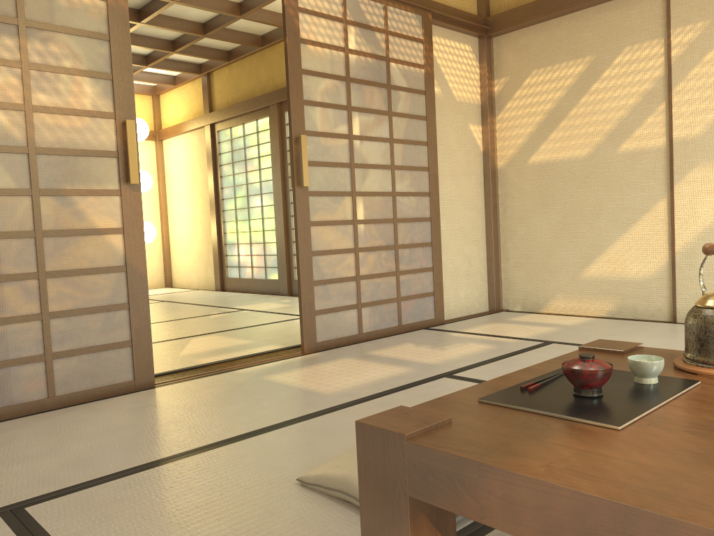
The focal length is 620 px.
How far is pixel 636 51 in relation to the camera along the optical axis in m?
4.22

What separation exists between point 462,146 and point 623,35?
4.41ft

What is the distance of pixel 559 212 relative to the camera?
473 cm

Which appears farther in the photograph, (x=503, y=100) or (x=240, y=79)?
(x=240, y=79)

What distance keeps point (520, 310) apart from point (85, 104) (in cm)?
357

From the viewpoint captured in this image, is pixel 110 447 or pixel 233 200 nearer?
pixel 110 447

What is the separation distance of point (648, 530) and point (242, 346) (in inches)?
135

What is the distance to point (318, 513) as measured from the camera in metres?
1.57

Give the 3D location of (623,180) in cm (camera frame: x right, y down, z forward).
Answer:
(187, -62, 436)

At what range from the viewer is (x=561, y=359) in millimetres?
1645

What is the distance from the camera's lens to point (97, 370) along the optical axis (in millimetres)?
2874

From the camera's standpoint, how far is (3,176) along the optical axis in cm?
260

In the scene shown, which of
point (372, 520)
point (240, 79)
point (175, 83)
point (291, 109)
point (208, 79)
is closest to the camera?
point (372, 520)

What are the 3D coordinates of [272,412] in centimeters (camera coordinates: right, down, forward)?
(-34, 58, 249)

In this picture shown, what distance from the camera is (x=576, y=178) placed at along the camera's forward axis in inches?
181

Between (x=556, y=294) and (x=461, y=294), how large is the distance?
721 millimetres

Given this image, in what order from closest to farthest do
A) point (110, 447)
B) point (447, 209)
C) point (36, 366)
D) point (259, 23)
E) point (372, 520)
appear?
1. point (372, 520)
2. point (110, 447)
3. point (36, 366)
4. point (447, 209)
5. point (259, 23)

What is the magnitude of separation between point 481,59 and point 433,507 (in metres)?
4.51

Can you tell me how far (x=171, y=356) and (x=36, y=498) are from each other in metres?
2.04

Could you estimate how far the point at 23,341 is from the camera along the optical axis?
266 centimetres

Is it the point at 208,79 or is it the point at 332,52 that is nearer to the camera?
the point at 332,52

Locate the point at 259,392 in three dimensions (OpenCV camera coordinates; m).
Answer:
(-0.44, 0.57, 2.81)

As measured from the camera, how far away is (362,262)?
4023 mm
